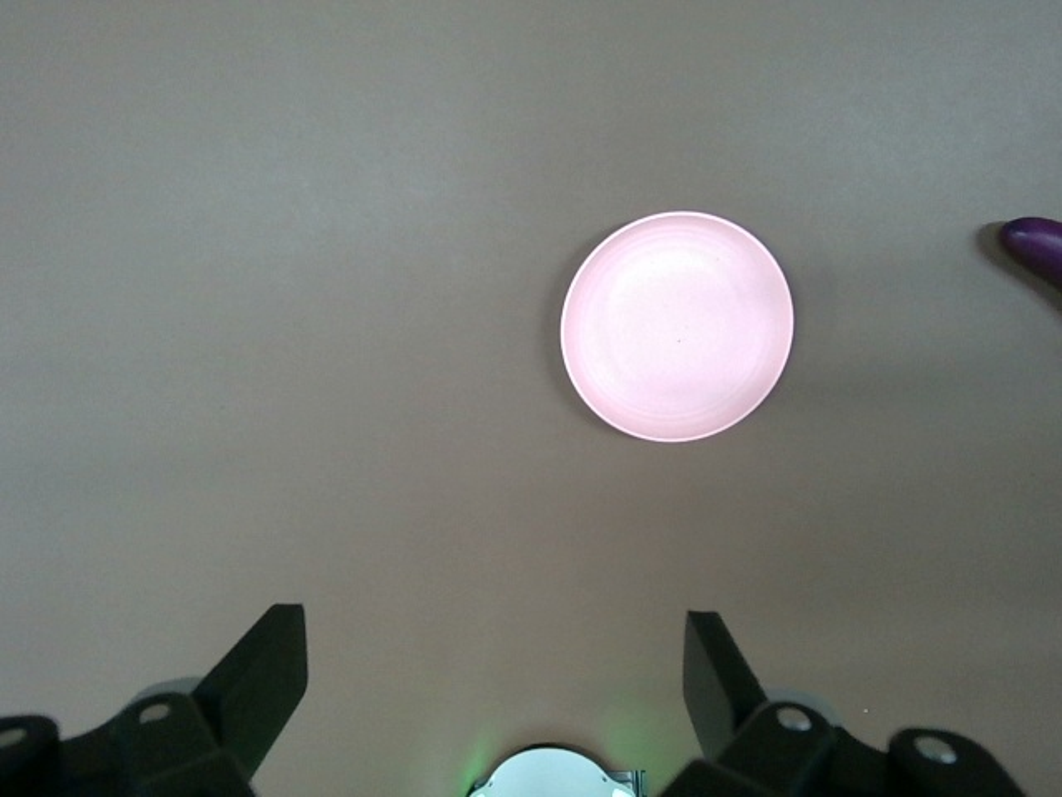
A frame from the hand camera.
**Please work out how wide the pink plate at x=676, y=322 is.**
19.9 cm

